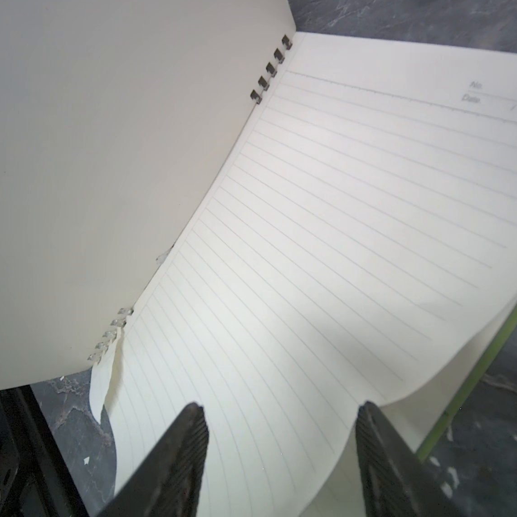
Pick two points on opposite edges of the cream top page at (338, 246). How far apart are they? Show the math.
Actual span ≈ 16.3 cm
Opposite edges: (222, 169), (472, 336)
Span in the image = √((472 − 222)² + (336 − 169)²) = 301 px
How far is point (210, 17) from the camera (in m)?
0.155
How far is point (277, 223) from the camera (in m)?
0.169
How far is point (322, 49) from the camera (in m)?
0.190
